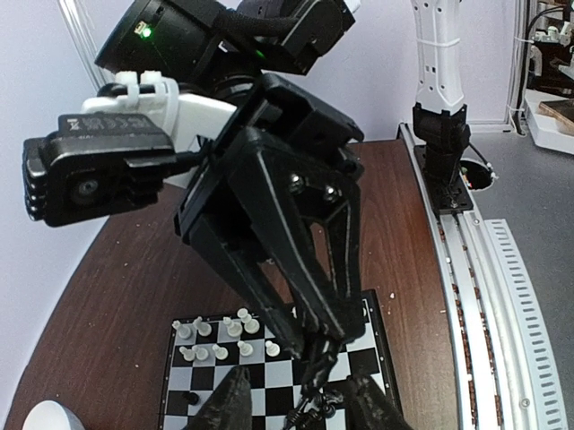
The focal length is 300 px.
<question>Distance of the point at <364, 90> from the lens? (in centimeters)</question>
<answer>60.7 cm.</answer>
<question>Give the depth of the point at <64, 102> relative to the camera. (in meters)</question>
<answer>0.541 m.</answer>
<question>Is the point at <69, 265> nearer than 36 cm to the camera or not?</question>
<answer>No.</answer>
